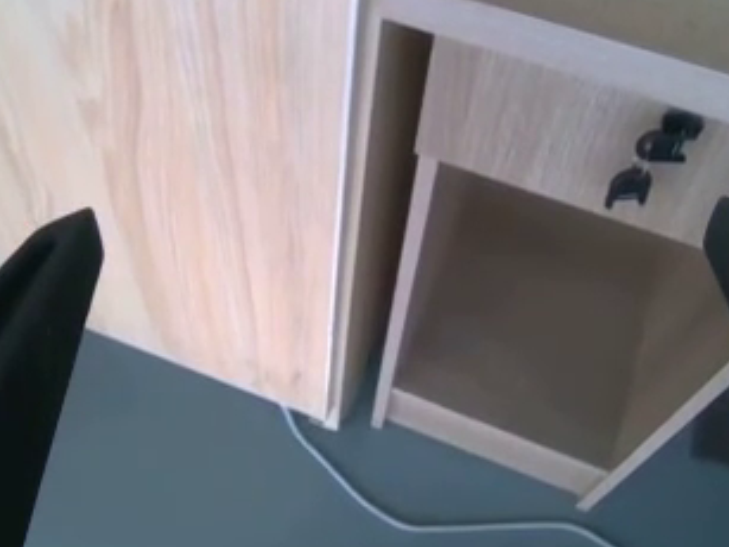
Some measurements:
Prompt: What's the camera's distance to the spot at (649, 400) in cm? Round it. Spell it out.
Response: seventy-eight centimetres

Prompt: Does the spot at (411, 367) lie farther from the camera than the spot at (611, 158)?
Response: yes

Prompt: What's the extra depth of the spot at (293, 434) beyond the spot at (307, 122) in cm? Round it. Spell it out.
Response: forty-eight centimetres

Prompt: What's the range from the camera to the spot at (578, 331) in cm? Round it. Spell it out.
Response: ninety-one centimetres

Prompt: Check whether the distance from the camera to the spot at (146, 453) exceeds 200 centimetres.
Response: no

